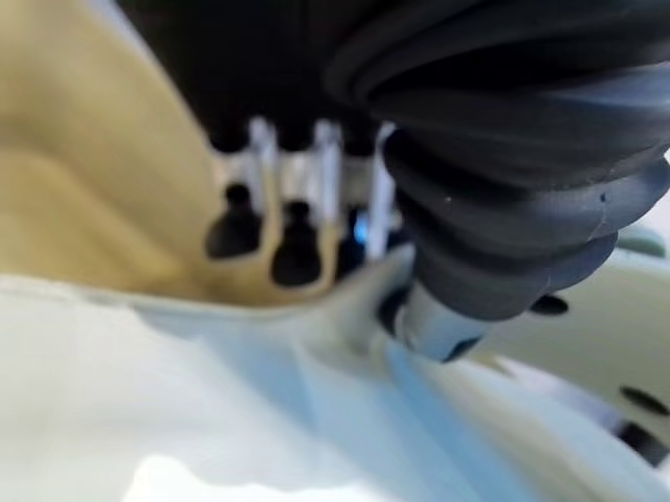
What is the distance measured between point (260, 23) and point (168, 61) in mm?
28

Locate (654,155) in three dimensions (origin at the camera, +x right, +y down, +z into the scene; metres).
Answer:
(0.052, -0.019, 0.054)

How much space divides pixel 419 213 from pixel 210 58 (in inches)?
2.48

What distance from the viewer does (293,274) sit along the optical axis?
5.44 inches

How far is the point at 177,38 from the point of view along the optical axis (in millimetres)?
75

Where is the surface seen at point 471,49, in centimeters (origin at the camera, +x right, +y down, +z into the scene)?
(2.1, -3.6, 5.3)

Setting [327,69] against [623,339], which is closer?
[327,69]

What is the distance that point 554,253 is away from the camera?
0.227 ft

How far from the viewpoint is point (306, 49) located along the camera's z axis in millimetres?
71

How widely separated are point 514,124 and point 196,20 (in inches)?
2.70

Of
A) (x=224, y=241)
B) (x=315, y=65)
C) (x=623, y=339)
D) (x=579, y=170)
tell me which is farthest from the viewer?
(x=224, y=241)

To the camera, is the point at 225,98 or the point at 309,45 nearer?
the point at 309,45

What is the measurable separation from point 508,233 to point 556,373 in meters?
0.097

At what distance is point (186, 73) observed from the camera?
84mm

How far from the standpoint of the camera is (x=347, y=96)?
0.073 metres

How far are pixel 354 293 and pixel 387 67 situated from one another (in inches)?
3.48

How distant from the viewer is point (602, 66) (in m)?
0.048

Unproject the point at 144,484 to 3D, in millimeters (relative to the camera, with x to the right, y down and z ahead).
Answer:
(-67, 74, 112)

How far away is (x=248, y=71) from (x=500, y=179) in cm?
6.6

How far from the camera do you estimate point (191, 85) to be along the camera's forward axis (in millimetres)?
88

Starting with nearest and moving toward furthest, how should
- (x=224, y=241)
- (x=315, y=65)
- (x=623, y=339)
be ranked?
(x=315, y=65)
(x=623, y=339)
(x=224, y=241)

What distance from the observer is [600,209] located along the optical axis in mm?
60

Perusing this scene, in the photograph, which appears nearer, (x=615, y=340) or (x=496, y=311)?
(x=496, y=311)
